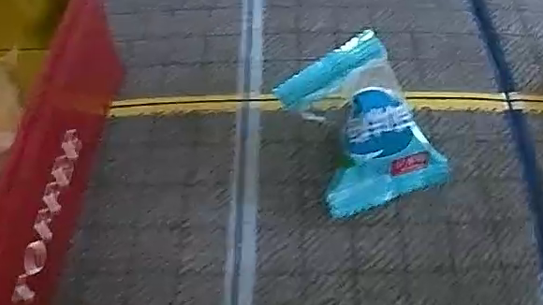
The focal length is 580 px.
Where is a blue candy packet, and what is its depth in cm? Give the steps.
Position in the image: (388, 157)
Edges: (318, 60), (394, 198)
Size in pixels = √((394 - 318)² + (198 - 60)²) = 158 px
Physical size ≈ 5.3 cm
Depth = focal length × physical size / size in pixels = 580 × 5.3 / 158 = 19.5 cm
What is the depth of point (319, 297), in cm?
17.3
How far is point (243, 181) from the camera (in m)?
0.197
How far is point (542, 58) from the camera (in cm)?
22.1
